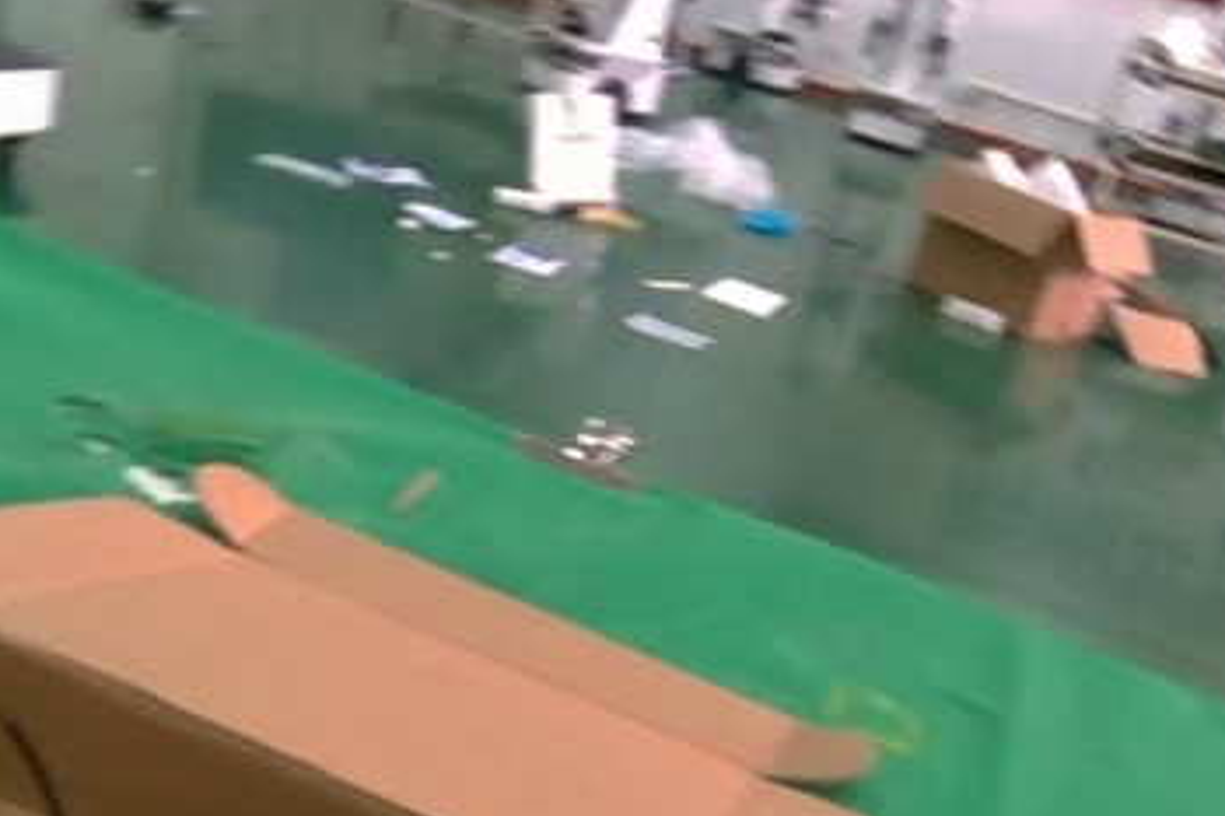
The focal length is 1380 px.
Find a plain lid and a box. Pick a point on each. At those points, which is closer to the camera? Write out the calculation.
Plain lid: at (344, 691), depth ≈ 44.5 cm
Box: at (1006, 246), depth ≈ 397.7 cm
Comparison: 44.5 < 397.7
Answer: plain lid
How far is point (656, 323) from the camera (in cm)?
341.8
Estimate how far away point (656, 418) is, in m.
2.883
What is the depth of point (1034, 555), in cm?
278.8
